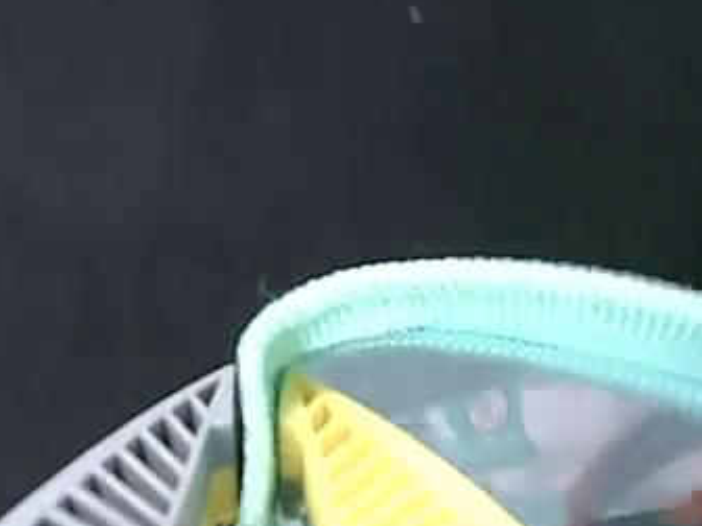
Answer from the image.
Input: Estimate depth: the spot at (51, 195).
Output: The depth is 295 millimetres.
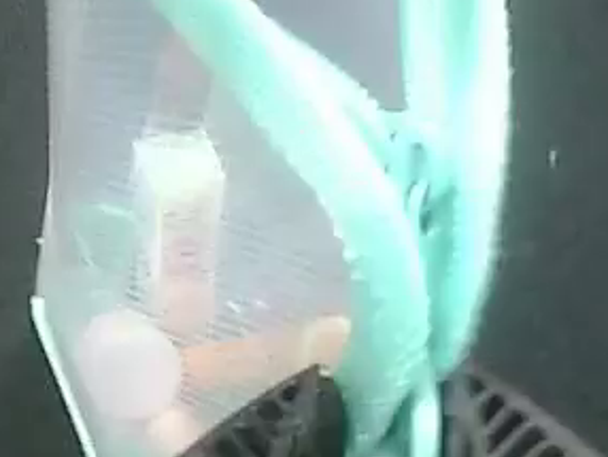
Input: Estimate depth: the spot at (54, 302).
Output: The depth is 284 millimetres.
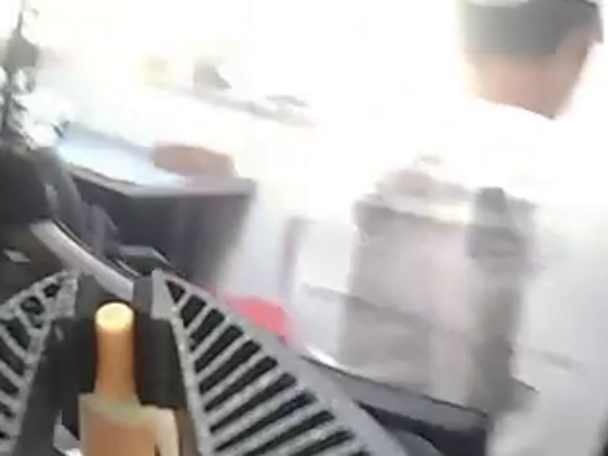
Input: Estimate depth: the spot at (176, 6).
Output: The depth is 2758 millimetres.
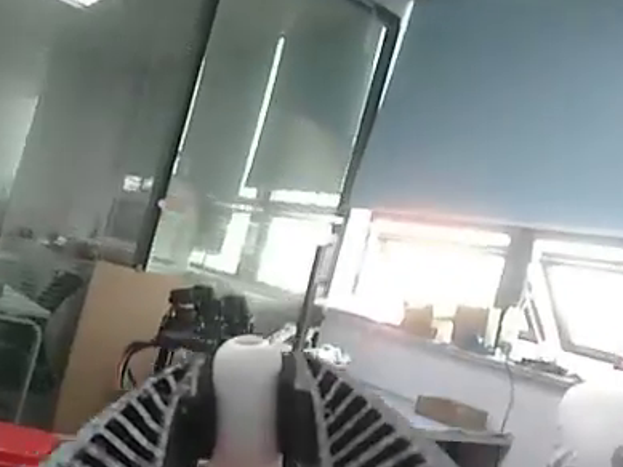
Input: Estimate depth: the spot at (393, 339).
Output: The depth is 2931 millimetres.
